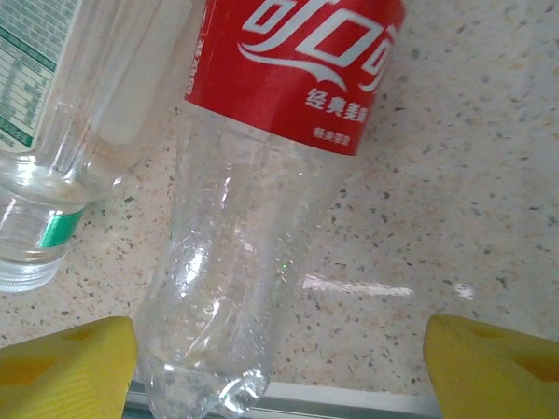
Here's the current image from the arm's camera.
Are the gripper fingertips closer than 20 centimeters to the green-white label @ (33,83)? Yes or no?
Yes.
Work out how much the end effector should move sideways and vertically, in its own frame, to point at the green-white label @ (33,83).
8.1 centimeters left, 5.4 centimeters up.
